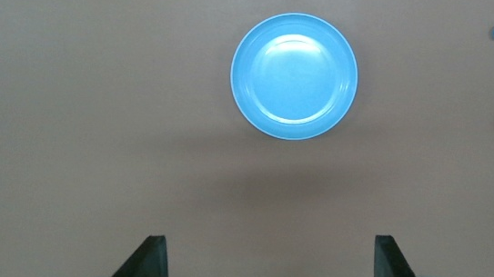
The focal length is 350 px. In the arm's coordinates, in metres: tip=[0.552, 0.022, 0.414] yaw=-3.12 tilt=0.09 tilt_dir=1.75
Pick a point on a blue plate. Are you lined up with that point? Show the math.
Blue plate: at (294, 70)
Going straight down, the gripper lands at: (284, 103)
Offset right in the image ≈ 0.017 m
Offset up in the image ≈ 0.054 m
Image right, in the arm's axes = (cos(yaw), sin(yaw)) = (cos(-3.12), sin(-3.12)) = (-1.000, -0.022)
Image up, in the arm's axes = (-sin(yaw), cos(yaw)) = (0.022, -1.000)
Move = offset right * image right + offset up * image up = 0.017 * (-1.000, -0.022) + 0.054 * (0.022, -1.000) = (-0.016, -0.054) m
Goal = tip + move = (0.552, 0.022) + (-0.016, -0.054) = (0.536, -0.032) m
Distance to move = sqrt((-0.016)^2 + (-0.054)^2) = 0.056 m
Lined up (within 0.02 m)? 0.056 >= 0.02, so no
